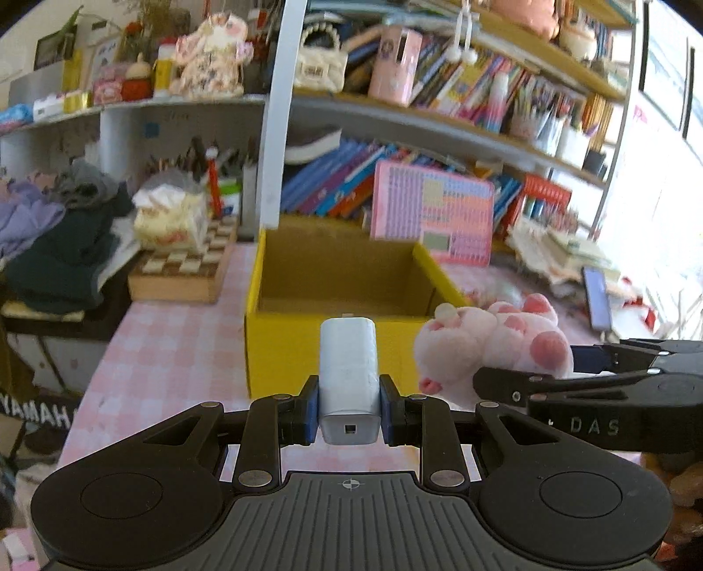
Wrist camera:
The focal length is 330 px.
Q1. Whats the length of the white charger
[millimeters]
A1. Approximately 56 mm.

Q2. What does the white charger measure across in millimeters?
A2. Looks like 25 mm.

Q3. How far off is the white charger at (x=349, y=364) from the empty yellow box at (x=281, y=351) in millimeters?
A3. Best guess: 185 mm.

Q4. Work out how far the empty yellow box is from the camera's viewpoint. [millimeters]
A4. Roughly 305 mm from the viewpoint.

